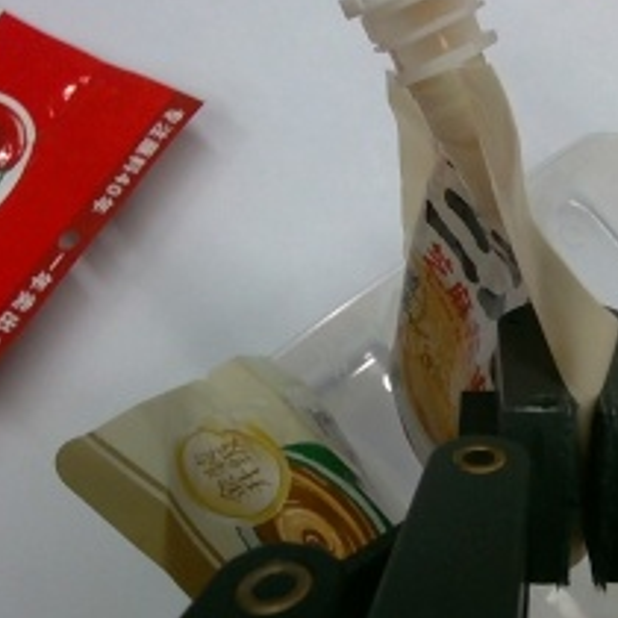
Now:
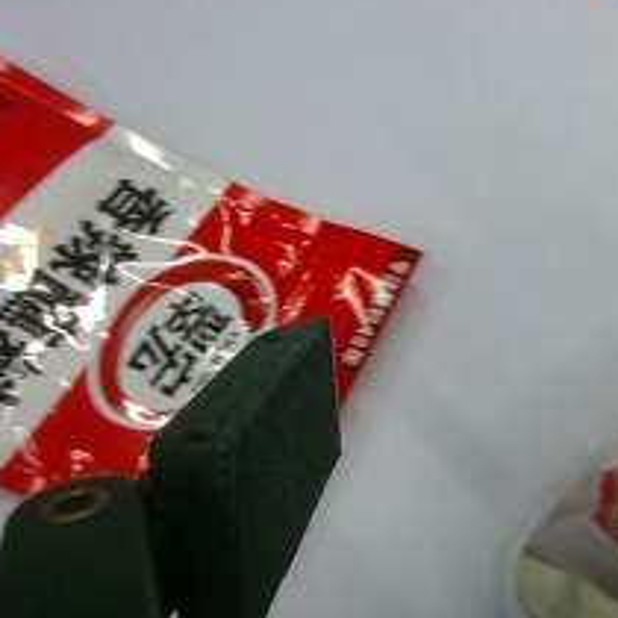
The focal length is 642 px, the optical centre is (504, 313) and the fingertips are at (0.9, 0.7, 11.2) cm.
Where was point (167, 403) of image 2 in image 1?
out of view
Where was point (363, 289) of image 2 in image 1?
[130, 137]
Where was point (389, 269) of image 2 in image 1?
[163, 117]
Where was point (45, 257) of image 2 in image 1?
out of view
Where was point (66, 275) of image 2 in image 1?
out of view
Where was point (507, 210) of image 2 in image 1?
[326, 67]
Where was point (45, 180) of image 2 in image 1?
out of view
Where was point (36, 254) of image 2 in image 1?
out of view
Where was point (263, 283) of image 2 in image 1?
[23, 123]
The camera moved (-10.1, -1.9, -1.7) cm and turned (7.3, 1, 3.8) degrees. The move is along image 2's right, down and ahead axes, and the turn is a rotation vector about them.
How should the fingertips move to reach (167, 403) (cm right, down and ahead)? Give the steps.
Same point in image 1: out of view, so can't triangulate
Depth by eye: about 25.1 cm
Right of the camera = (x - centre x) * depth / focal length = (167 - 504) * 25.1 / 642 = -13.2 cm
Down from the camera = (y - centre y) * depth / focal length = (403 - 313) * 25.1 / 642 = 3.5 cm
Offset = (right, down, depth) - fingertips = (-13.2, 3.5, 25.1) - (0.9, 0.7, 11.2) = (-14.1, 2.8, 13.9) cm
Between the fingers? no
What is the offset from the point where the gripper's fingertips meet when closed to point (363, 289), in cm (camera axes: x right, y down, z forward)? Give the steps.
Same point in image 1: (130, 137)
Lens distortion: small
Corrected for the turn = (130, 137) rotated by (-7.3, -1, -3.8) degrees = (116, 246)
Parallax in x = 116 - 363 = -247 px
Pixels from centre = 116 - 504 = -388 px
Depth = (focal length * move right - pixels from centre * move ahead) / parallax = (642 * (-10.1) - (-388) * (-1.7)) / (-247) = (-6484.2 - 659.6) / (-247) = -7143.8 / (-247) = 28.9 cm
Right of the camera = (x - centre x) * depth / focal length = (363 - 504) * 28.9 / 642 = -6.3 cm
Down from the camera = (y - centre y) * depth / focal length = (289 - 313) * 28.9 / 642 = -1.1 cm
Offset = (right, down, depth) - fingertips = (-6.3, -1.1, 28.9) - (0.9, 0.7, 11.2) = (-7.2, -1.8, 17.7) cm
Between the fingers? no
